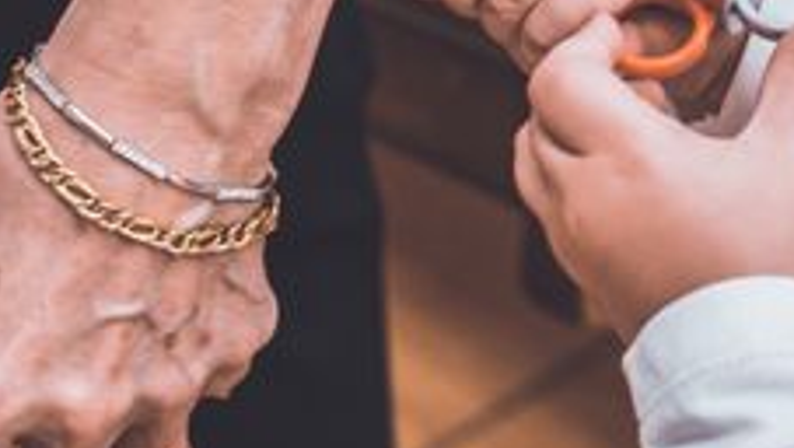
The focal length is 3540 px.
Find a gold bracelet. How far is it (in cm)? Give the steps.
Pixel: (120, 215)
Opposite edges: (5, 117), (243, 250)
Apparent size = √((243 − 5)² + (250 − 117)²) = 273 px
Actual size ≈ 7.0 cm
Depth = focal length × actual size / apparent size = 3540 × 7.0 / 273 = 90.8 cm
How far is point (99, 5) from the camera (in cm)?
92.2
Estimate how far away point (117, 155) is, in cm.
91.4
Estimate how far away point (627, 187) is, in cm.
86.5
